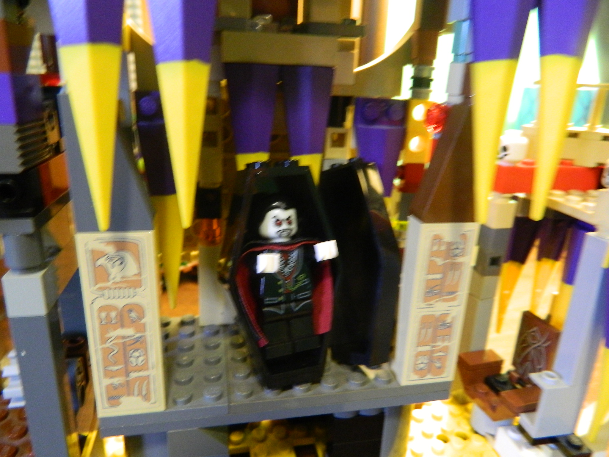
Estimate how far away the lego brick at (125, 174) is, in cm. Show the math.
Edges: (63, 91), (82, 231)
Physical size ≈ 3.1 cm
Size in the image = √((82 − 63)² + (231 − 91)²) = 141 px
Focal length ≈ 440 px
Depth = focal length × physical size ÷ size in the image = 440 × 3.1 ÷ 141 = 9.7 cm
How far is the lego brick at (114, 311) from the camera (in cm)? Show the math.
Edges: (114, 232), (133, 413)
Physical size ≈ 4.4 cm
Size in the image = √((133 − 114)² + (413 − 232)²) = 182 px
Depth = focal length × physical size ÷ size in the image = 440 × 4.4 ÷ 182 = 10.6 cm
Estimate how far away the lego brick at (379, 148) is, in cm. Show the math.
Edges: (391, 99), (385, 195)
Physical size ≈ 3.0 cm
Size in the image = √((391 − 385)² + (195 − 99)²) = 96 px
Depth = focal length × physical size ÷ size in the image = 440 × 3.0 ÷ 96 = 13.8 cm
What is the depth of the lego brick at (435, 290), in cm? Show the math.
Edges: (444, 223), (420, 384)
Physical size ≈ 4.6 cm
Size in the image = √((444 − 420)² + (384 − 223)²) = 163 px
Depth = focal length × physical size ÷ size in the image = 440 × 4.6 ÷ 163 = 12.4 cm
